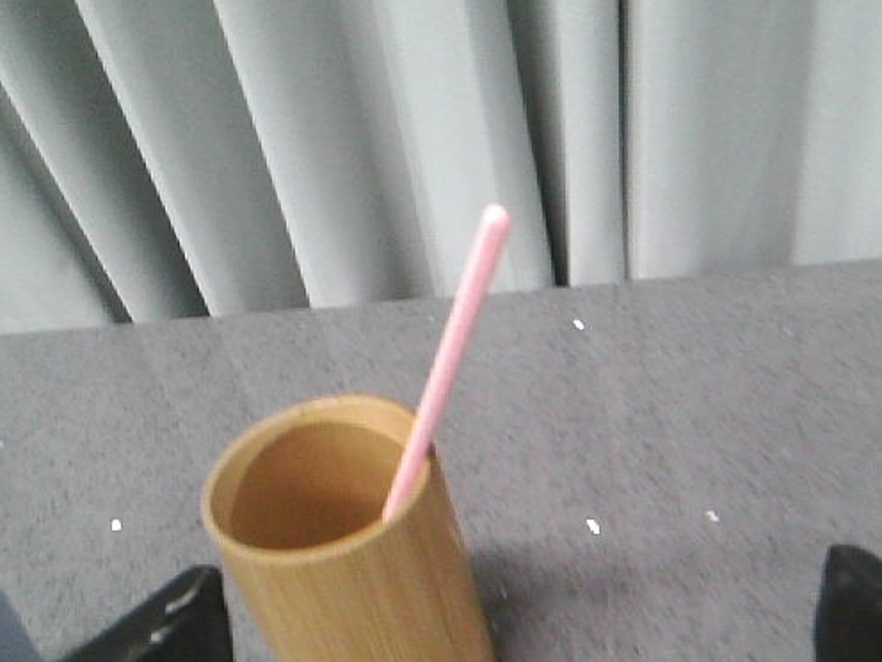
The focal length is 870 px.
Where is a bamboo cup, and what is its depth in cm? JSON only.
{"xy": [358, 589], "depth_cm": 27.4}
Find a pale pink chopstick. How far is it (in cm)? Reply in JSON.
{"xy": [445, 369], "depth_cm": 27.3}
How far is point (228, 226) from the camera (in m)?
0.65
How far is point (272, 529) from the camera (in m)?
0.33
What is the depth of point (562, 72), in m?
0.54
